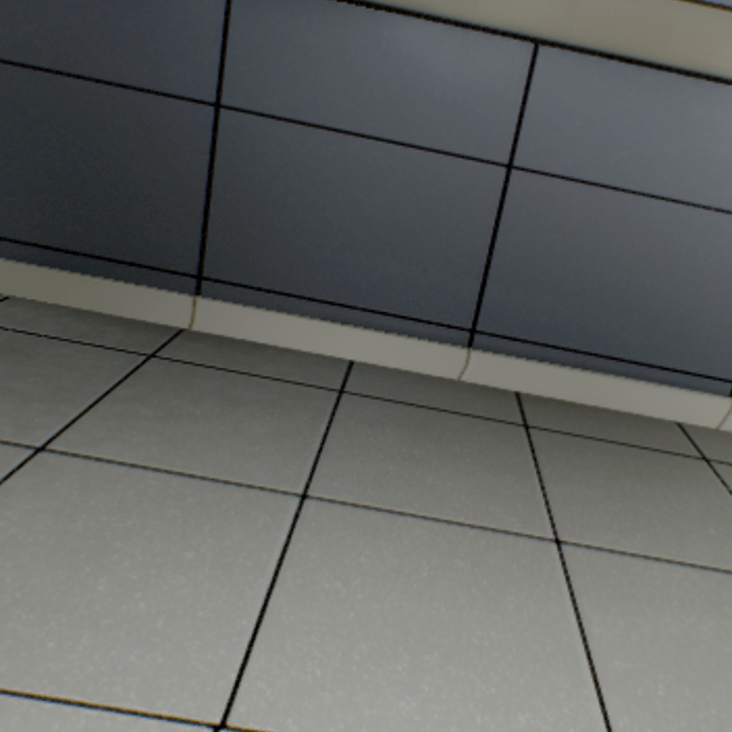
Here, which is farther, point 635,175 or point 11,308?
point 11,308

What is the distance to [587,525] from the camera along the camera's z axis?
1377 mm

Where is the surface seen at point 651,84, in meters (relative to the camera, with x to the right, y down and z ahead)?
(0.77, -0.76, 1.65)

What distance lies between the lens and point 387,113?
1.76 meters

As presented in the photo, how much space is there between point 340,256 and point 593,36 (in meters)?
0.90

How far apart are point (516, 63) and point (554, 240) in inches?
19.4

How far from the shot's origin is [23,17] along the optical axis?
1778 mm

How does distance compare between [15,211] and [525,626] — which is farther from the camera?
[15,211]

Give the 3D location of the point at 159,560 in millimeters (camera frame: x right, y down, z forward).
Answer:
(-314, 296, 1116)

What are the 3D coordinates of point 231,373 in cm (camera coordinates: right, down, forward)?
(-34, 1, 179)

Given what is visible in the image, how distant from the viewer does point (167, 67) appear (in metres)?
1.78

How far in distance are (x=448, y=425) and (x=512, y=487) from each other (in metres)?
0.29

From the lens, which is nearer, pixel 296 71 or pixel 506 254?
pixel 296 71

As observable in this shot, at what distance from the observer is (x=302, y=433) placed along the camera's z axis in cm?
155

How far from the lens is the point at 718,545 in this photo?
1374 mm

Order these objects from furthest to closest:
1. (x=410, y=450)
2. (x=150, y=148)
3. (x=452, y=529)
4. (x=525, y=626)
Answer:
(x=150, y=148), (x=410, y=450), (x=452, y=529), (x=525, y=626)

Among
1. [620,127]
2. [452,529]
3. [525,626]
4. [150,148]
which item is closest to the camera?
[525,626]

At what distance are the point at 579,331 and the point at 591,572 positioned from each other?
867 millimetres

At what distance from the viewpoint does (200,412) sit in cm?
157

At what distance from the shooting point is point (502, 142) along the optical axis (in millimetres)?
1748

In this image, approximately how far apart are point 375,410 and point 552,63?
1.03 m

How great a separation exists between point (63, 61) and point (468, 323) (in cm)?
132

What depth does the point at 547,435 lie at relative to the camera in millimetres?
1737
